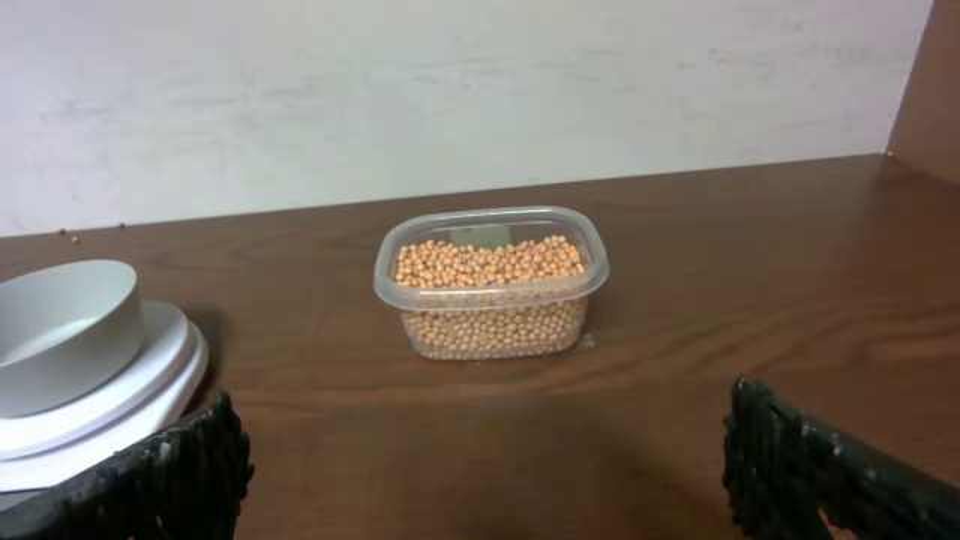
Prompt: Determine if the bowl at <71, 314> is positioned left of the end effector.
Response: yes

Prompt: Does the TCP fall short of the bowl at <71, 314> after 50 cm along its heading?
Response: no

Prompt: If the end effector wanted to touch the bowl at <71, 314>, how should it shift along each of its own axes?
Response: left 29.5 cm; down 10.5 cm; forward 23.1 cm

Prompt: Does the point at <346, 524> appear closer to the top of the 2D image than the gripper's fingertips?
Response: no

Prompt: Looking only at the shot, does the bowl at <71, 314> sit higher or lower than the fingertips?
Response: higher

